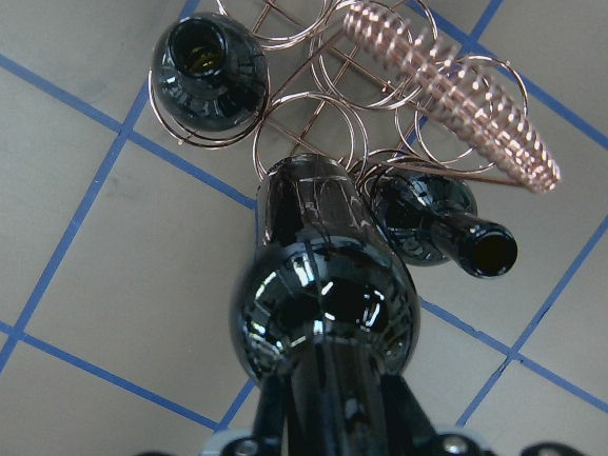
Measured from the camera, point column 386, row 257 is 18.4 cm away.
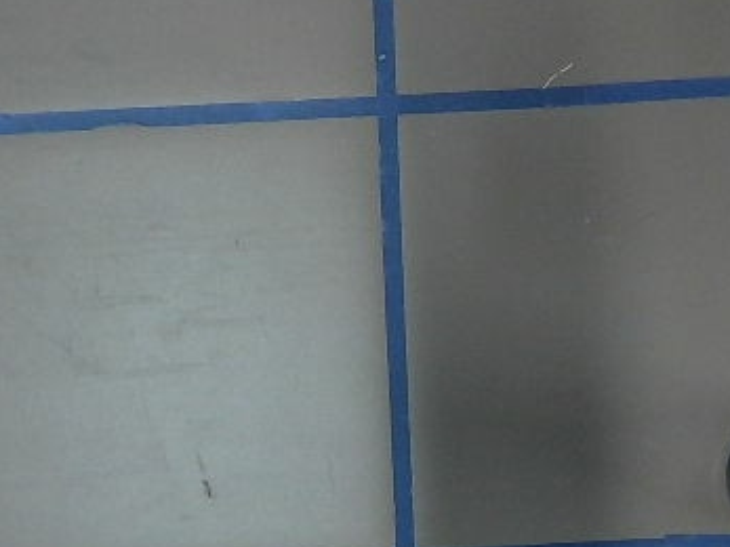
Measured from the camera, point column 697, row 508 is 51.3 cm away.
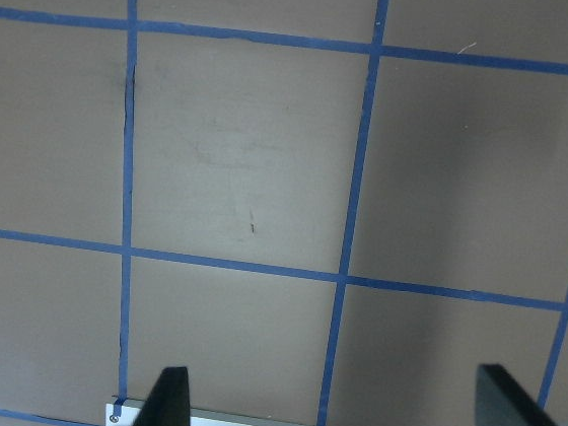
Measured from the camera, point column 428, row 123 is 45.8 cm away.
